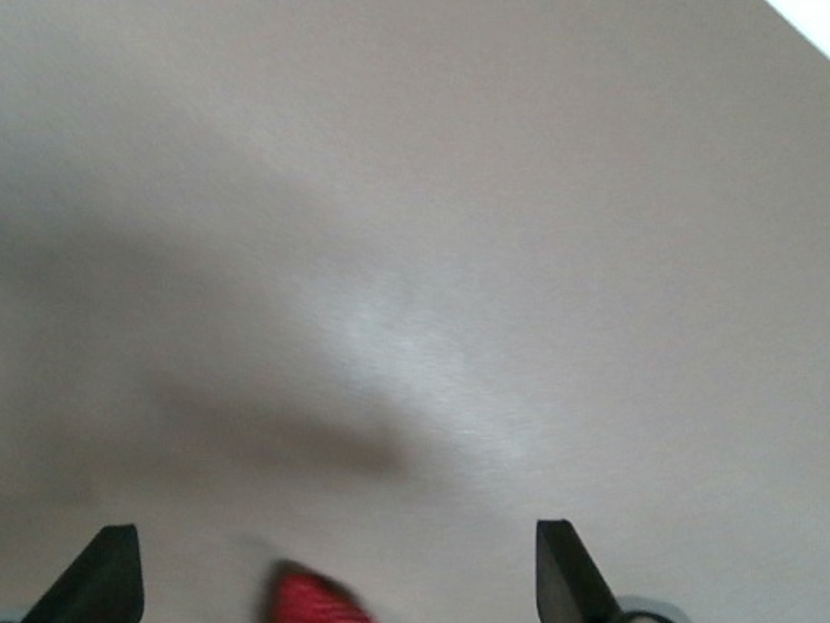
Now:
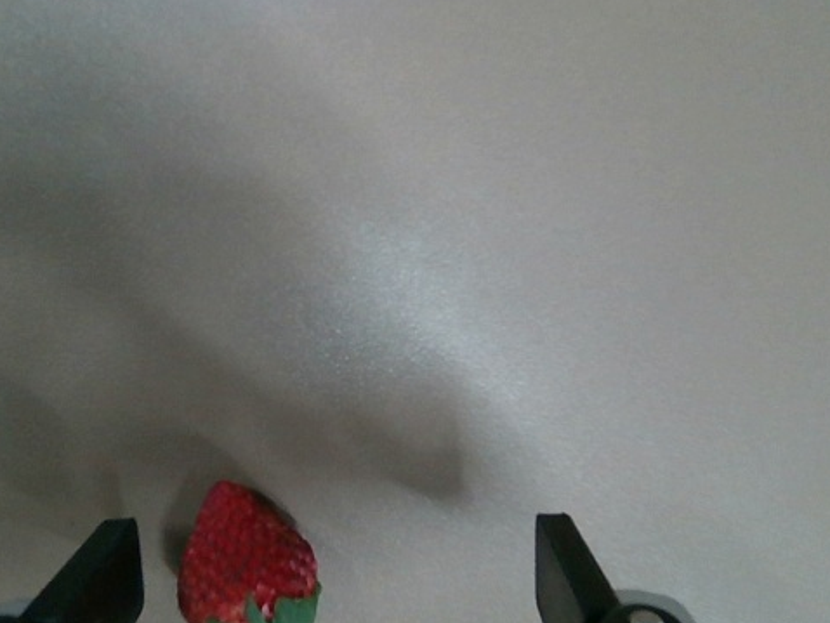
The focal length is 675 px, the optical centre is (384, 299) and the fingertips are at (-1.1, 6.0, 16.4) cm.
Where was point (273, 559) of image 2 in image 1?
out of view
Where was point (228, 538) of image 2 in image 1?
out of view
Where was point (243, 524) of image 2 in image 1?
[316, 610]
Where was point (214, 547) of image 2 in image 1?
out of view
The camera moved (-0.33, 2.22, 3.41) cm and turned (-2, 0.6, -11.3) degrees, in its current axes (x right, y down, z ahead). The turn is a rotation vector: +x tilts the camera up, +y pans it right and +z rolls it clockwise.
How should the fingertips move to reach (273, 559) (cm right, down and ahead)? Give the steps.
Match in image 1: out of view, so can't triangulate
Depth ≈ 14.5 cm
Right of the camera = (x − centre x) × depth ÷ focal length = (273 − 384) × 14.5 ÷ 675 = -2.4 cm
Down from the camera = (y − centre y) × depth ÷ focal length = (559 − 299) × 14.5 ÷ 675 = 5.6 cm
Offset = (right, down, depth) − fingertips = (-2.4, 5.6, 14.5) − (-1.1, 6.0, 16.4) = (-1.3, -0.4, -1.9) cm
Between the fingers? yes
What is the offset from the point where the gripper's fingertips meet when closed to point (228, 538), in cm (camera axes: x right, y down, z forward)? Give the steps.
Match in image 1: out of view, so can't triangulate
Depth ≈ 14.6 cm
Right of the camera = (x − centre x) × depth ÷ focal length = (228 − 384) × 14.6 ÷ 675 = -3.4 cm
Down from the camera = (y − centre y) × depth ÷ focal length = (538 − 299) × 14.6 ÷ 675 = 5.2 cm
Offset = (right, down, depth) − fingertips = (-3.4, 5.2, 14.6) − (-1.1, 6.0, 16.4) = (-2.3, -0.8, -1.8) cm
Between the fingers? maybe
